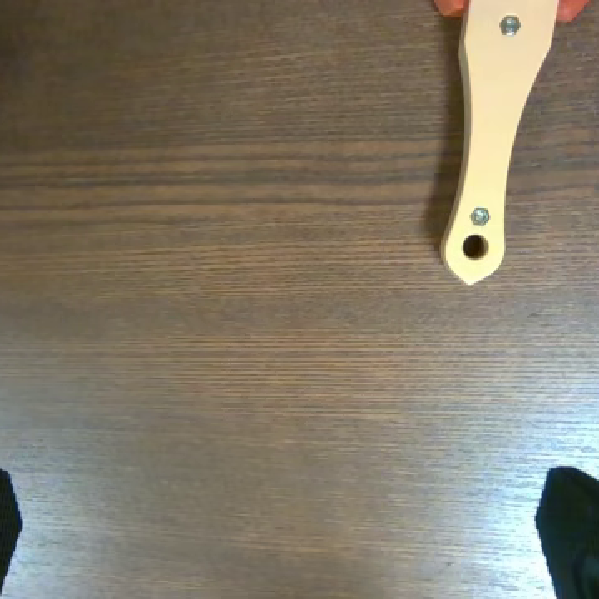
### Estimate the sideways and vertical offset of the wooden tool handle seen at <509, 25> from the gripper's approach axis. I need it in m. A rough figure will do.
Move 0.10 m to the right and 0.08 m up.

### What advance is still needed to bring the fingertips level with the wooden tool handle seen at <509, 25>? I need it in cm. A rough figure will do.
Approximately 17 cm.

